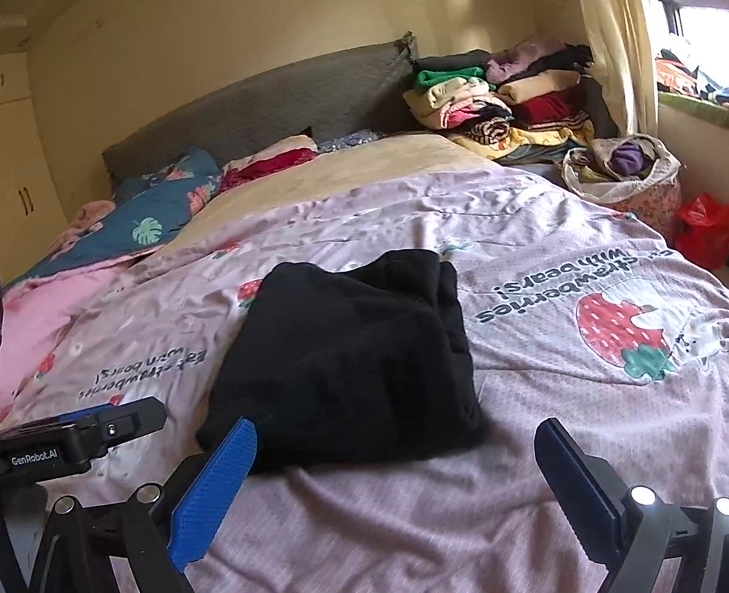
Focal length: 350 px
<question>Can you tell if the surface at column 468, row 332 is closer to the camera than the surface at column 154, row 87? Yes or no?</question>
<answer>yes</answer>
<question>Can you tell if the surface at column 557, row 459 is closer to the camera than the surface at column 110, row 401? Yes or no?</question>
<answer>yes</answer>
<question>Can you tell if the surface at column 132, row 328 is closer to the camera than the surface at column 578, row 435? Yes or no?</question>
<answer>no</answer>
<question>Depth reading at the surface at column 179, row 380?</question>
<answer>roughly 13.6 inches</answer>
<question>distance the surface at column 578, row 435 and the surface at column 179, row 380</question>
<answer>roughly 15.1 inches</answer>
